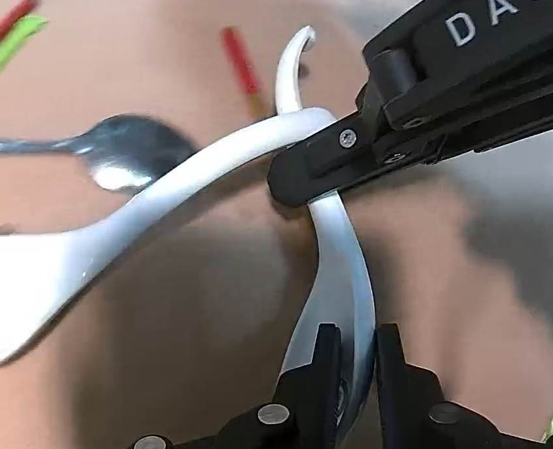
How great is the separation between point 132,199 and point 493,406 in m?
0.181

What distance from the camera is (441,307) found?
17.1 cm

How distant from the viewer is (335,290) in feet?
0.423

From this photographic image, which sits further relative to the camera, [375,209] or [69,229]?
[375,209]

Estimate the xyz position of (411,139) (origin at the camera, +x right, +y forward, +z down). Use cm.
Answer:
(3.8, 10.9, -2.5)

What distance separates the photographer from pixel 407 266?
0.176 meters

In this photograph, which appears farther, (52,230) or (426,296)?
(426,296)

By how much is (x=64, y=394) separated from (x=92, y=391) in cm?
1.1

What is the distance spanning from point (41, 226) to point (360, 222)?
0.136 metres

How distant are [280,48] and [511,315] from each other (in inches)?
7.63

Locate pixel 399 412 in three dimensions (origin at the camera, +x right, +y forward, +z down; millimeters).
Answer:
(25, 77, 41)

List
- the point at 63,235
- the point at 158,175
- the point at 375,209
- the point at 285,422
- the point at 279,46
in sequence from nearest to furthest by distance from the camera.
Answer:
the point at 285,422
the point at 63,235
the point at 158,175
the point at 375,209
the point at 279,46

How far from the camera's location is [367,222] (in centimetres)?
17.9

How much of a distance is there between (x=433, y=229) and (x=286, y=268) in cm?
8.1

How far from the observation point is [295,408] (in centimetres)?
8.3

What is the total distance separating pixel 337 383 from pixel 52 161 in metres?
0.138

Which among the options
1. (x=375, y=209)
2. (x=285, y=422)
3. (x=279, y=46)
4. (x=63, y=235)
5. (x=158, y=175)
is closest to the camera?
(x=285, y=422)

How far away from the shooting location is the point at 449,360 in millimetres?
161

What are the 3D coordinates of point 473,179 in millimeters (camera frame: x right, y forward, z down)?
(114, 214, -27)

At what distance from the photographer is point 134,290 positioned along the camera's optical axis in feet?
0.457

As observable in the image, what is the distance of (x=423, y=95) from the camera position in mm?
79

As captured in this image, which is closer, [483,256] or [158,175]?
[158,175]

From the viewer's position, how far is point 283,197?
0.151m
